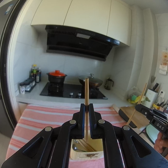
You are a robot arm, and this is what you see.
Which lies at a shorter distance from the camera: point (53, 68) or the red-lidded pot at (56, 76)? The red-lidded pot at (56, 76).
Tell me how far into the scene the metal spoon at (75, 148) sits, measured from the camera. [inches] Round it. ~11 inches.
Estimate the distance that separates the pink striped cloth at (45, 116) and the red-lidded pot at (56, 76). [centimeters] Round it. ~45 centimeters.
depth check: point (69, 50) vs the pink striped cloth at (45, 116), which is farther Point (69, 50).
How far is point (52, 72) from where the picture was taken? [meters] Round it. ~0.89 meters.
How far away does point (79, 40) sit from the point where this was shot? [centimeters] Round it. ~90 centimeters.
